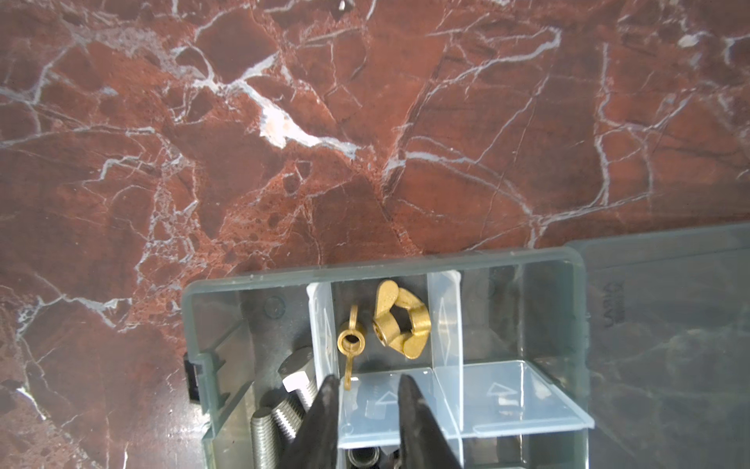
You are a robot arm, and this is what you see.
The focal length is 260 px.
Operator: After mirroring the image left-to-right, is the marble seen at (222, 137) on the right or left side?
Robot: right
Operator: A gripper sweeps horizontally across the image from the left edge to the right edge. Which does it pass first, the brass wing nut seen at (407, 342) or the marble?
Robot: the marble
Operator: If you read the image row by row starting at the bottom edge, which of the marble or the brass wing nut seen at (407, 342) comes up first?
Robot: the brass wing nut
